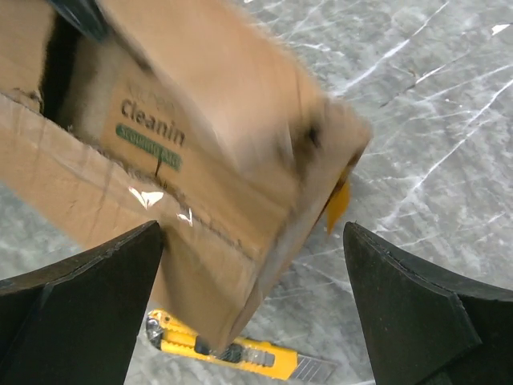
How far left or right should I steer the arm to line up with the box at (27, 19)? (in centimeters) Roughly 11.2 cm left for the box at (27, 19).
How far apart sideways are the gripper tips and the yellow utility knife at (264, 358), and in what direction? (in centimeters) That's 0.7 cm right.
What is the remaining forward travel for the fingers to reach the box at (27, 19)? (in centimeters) Close to 8.2 cm.
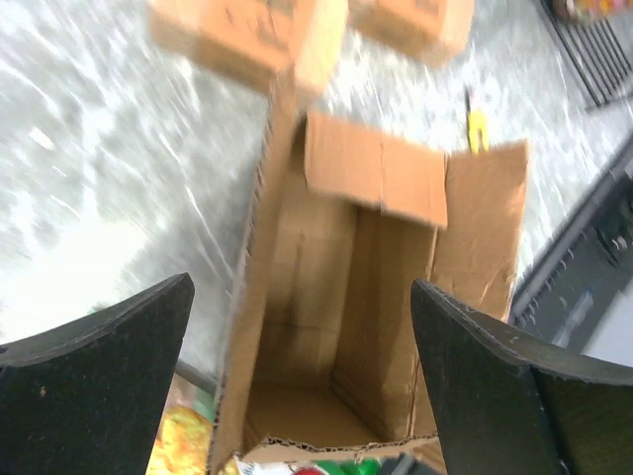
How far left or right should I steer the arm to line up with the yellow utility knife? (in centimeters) Roughly 19.7 cm right for the yellow utility knife.
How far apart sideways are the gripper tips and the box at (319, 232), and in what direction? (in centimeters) That's 0.8 cm right.
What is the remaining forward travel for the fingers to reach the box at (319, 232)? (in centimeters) Close to 15.8 cm.
